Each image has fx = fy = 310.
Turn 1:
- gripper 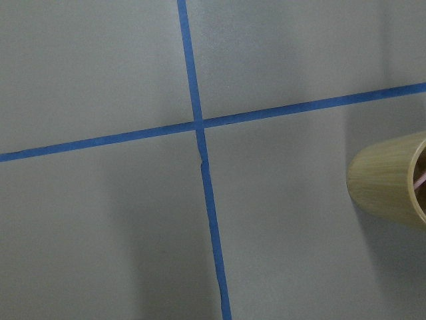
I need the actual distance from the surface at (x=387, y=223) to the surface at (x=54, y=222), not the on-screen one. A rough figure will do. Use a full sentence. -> The 3D distance between the surface at (x=387, y=223) and the surface at (x=54, y=222) comes to 38 centimetres.
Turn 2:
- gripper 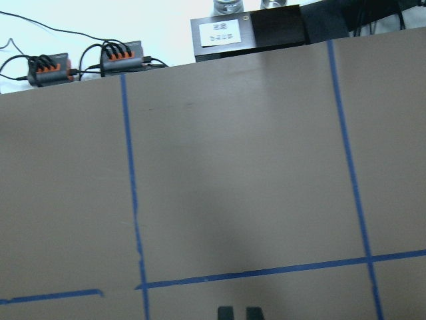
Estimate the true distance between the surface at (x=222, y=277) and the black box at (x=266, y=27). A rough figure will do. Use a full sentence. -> The direct distance between the surface at (x=222, y=277) and the black box at (x=266, y=27) works out to 49 centimetres.
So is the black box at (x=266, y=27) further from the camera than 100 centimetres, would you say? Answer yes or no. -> no
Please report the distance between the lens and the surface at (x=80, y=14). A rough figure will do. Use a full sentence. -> Seen from the camera, the surface at (x=80, y=14) lies at a depth of 76 centimetres.
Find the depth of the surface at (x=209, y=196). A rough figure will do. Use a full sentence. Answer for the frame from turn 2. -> Along the camera's viewing axis, the surface at (x=209, y=196) is 57 centimetres out.
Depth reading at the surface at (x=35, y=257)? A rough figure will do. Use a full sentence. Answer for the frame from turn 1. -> The surface at (x=35, y=257) has a depth from the camera of 37 centimetres.
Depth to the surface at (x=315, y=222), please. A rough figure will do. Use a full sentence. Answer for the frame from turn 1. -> The camera sees the surface at (x=315, y=222) at a depth of 34 centimetres.
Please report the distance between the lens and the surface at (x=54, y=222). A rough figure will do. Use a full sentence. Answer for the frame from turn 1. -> The z-distance from the camera to the surface at (x=54, y=222) is 37 centimetres.
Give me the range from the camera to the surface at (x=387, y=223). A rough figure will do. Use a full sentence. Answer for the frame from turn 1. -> Measured from the camera, the surface at (x=387, y=223) is 33 centimetres away.
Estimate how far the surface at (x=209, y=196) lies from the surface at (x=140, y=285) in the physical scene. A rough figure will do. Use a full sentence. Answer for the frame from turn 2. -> Between the surface at (x=140, y=285) and the surface at (x=209, y=196), the distance is 21 centimetres.
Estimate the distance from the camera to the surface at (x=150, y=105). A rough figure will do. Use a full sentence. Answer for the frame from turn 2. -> In camera coordinates, the surface at (x=150, y=105) has a depth of 60 centimetres.
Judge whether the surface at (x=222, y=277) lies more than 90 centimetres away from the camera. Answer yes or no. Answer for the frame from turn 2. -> no
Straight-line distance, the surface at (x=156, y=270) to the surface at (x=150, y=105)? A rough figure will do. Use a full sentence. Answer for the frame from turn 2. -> The distance from the surface at (x=156, y=270) to the surface at (x=150, y=105) is 31 centimetres.
